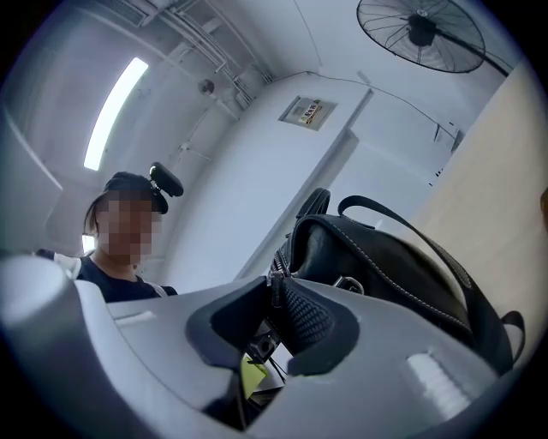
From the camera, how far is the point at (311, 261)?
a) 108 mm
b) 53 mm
a)

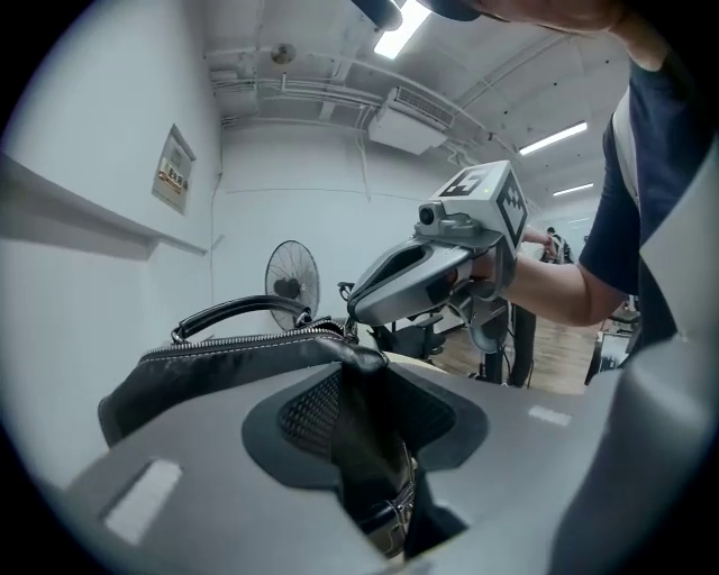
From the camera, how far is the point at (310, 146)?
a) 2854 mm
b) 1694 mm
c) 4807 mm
b)

